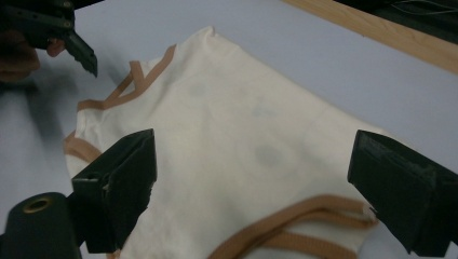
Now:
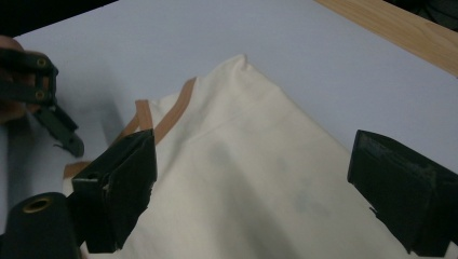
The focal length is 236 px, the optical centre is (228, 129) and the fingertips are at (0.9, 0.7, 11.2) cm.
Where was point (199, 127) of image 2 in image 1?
[181, 74]
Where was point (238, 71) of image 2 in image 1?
[208, 38]
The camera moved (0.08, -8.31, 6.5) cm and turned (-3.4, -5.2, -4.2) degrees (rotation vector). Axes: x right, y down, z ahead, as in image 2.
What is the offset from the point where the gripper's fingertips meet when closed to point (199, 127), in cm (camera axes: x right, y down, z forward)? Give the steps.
Same point in image 1: (181, 74)
Lens distortion: small
Without the rotation = (181, 74) rotated by (3.4, 5.2, 4.2) degrees = (207, 57)
Disparity in y = 57 - 127 = -70 px
Pixels from centre = 57 - 129 = -72 px
Depth = (focal length × move down - pixels from centre × move ahead) / disparity = (236 × (-8.31) - (-72) × 6.5) / (-70) = (-1961.16 - (-468)) / (-70) = -1493.16 / (-70) = 21.3 cm
Right of the camera = (x - centre x) × depth / focal length = (199 - 228) × 21.3 / 236 = -2.6 cm
Down from the camera = (y - centre y) × depth / focal length = (127 - 129) × 21.3 / 236 = -0.2 cm
From the fingertips = (right, down, depth) - fingertips = (-2.6, -0.2, 21.3) - (0.9, 0.7, 11.2) = (-3.5, -0.9, 10.1) cm
Between the fingers? no
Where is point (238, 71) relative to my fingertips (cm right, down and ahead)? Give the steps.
Same point in image 1: (208, 38)
Lens distortion: small
Without the rotation = (208, 38) rotated by (3.4, 5.2, 4.2) degrees = (237, 21)
Disparity in y = 21 - 71 = -50 px
Pixels from centre = 21 - 129 = -108 px
Depth = (focal length × move down - pixels from centre × move ahead) / disparity = (236 × (-8.31) - (-108) × 6.5) / (-50) = (-1961.16 - (-702)) / (-50) = -1259.16 / (-50) = 25.2 cm
Right of the camera = (x - centre x) × depth / focal length = (238 - 228) × 25.2 / 236 = 1.1 cm
Down from the camera = (y - centre y) × depth / focal length = (71 - 129) × 25.2 / 236 = -6.2 cm
From the fingertips = (right, down, depth) - fingertips = (1.1, -6.2, 25.2) - (0.9, 0.7, 11.2) = (0.2, -6.9, 14.0) cm
Between the fingers? no
